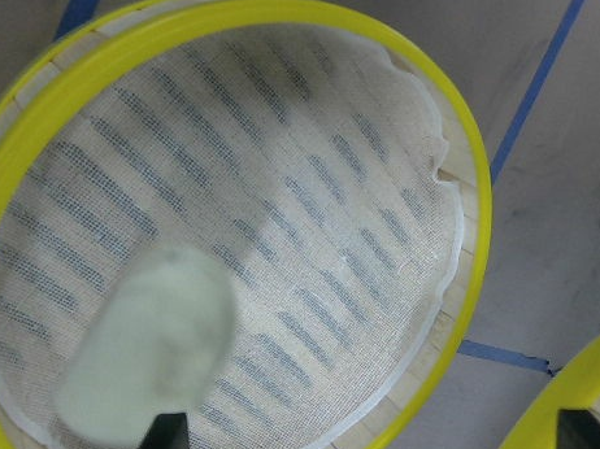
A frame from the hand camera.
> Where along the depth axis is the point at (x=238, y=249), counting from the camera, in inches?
Approximately 10.0in
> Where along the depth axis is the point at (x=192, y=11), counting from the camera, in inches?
Approximately 6.9in
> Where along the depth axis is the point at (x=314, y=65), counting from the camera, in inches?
Approximately 9.1in
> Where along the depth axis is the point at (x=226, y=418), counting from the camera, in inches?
Approximately 11.1in
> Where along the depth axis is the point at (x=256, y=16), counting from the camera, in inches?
Approximately 7.2in
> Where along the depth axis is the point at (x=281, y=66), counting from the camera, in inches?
Approximately 9.0in
